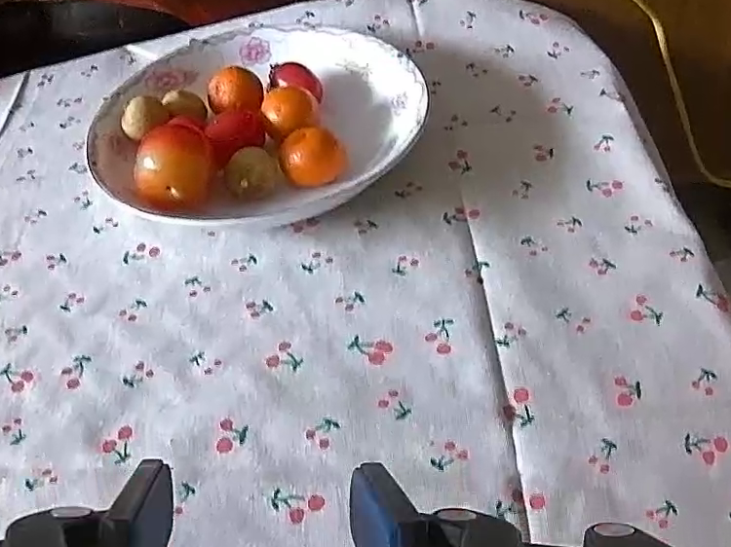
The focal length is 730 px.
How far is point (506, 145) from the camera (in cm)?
37.0
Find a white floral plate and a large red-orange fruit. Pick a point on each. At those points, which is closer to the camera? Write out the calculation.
White floral plate: pixel (381, 93), depth ≈ 39.1 cm
Large red-orange fruit: pixel (172, 164), depth ≈ 33.8 cm
Comparison: 33.8 < 39.1
Closer to the camera: large red-orange fruit
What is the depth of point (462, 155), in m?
0.37
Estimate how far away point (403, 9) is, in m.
0.44
